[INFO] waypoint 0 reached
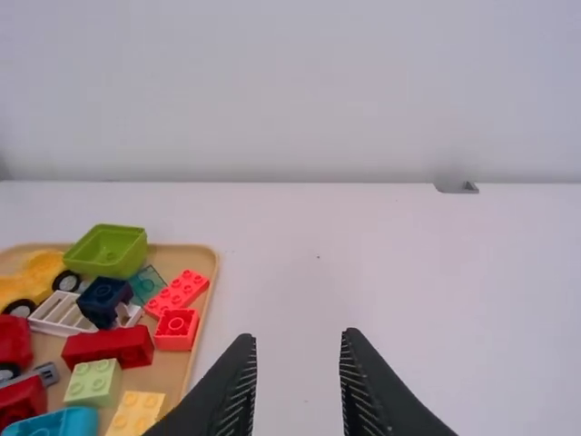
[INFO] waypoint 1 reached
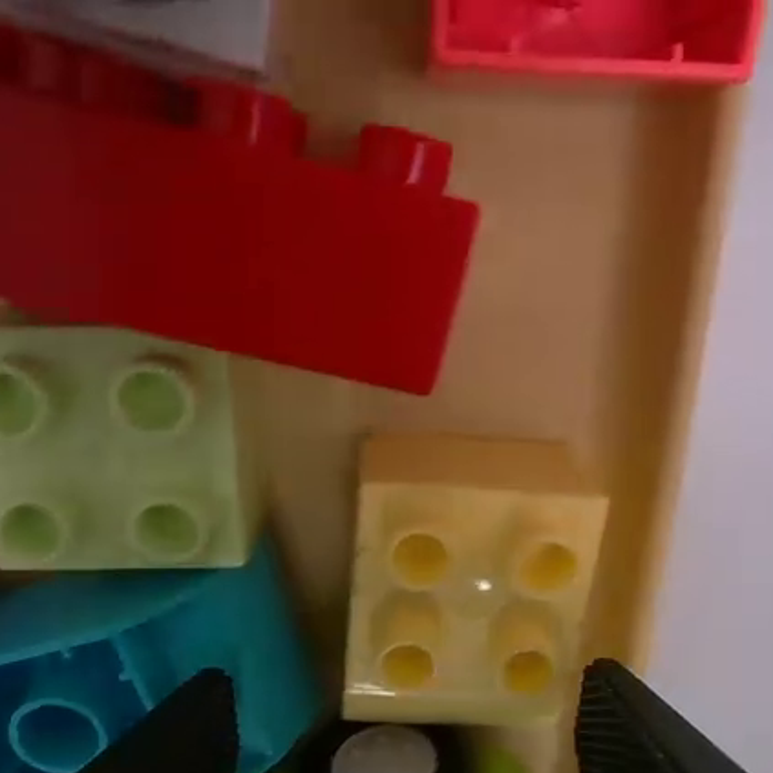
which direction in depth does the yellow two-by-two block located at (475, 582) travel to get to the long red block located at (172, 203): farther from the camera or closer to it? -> Closer.
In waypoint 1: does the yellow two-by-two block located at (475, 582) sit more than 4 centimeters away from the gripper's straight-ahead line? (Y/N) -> N.
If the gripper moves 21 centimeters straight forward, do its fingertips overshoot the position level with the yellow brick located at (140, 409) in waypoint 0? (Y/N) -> Y.
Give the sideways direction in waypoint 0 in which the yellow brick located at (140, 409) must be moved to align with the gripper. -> Right.
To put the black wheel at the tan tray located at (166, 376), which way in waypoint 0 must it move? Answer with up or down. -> Down.
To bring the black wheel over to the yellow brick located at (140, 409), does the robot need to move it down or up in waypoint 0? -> Down.
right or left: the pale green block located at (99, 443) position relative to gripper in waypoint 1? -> Left.
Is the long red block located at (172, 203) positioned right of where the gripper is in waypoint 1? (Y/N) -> N.
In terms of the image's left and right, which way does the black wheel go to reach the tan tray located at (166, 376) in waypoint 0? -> Right.
